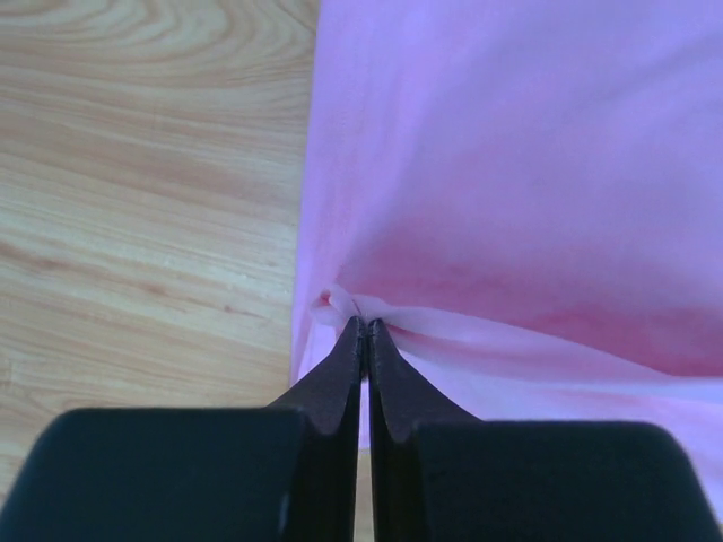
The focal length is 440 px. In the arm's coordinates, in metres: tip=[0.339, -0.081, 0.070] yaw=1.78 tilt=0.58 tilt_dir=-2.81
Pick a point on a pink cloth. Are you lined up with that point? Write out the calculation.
Pink cloth: at (513, 185)
Spot straight below the gripper: (377, 283)
Offset right in the picture ≈ 0.059 m
Offset up in the picture ≈ 0.046 m
Picture right, in the arm's axes = (cos(yaw), sin(yaw)) = (cos(1.78), sin(1.78)) = (-0.208, 0.978)
Picture up, in the arm's axes = (-sin(yaw), cos(yaw)) = (-0.978, -0.208)
Move = offset right × picture right + offset up × picture up = 0.059 × (-0.208, 0.978) + 0.046 × (-0.978, -0.208) = (-0.057, 0.048) m
New position = tip + move = (0.339, -0.081) + (-0.057, 0.048) = (0.282, -0.033) m
Length of the move = √((-0.057)² + 0.048²) = 0.075 m
Lined up (within 0.02 m)? 0.075 ≥ 0.02, so no
